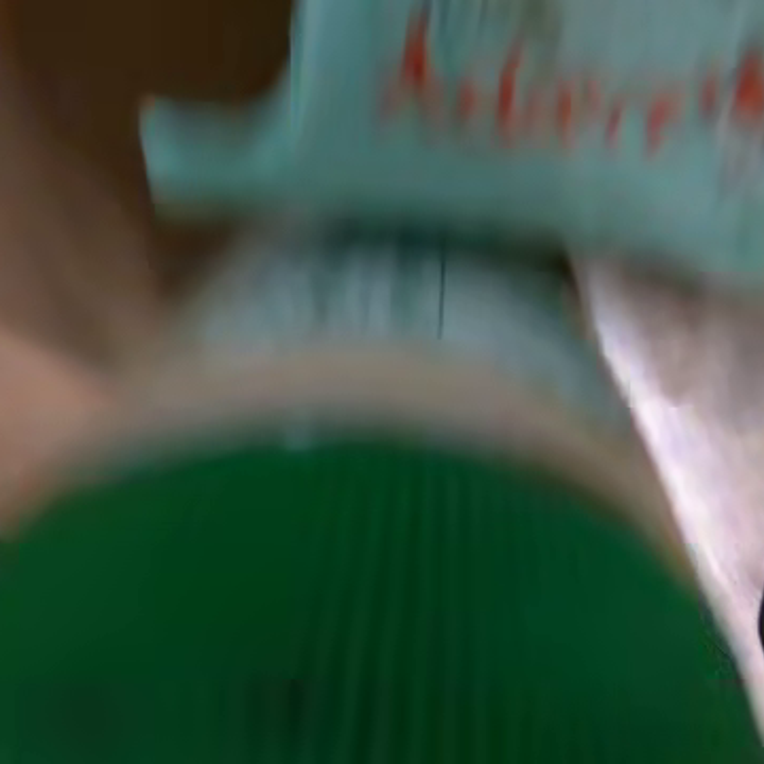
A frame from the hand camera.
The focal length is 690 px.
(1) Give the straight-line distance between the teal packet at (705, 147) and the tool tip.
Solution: 0.070 metres
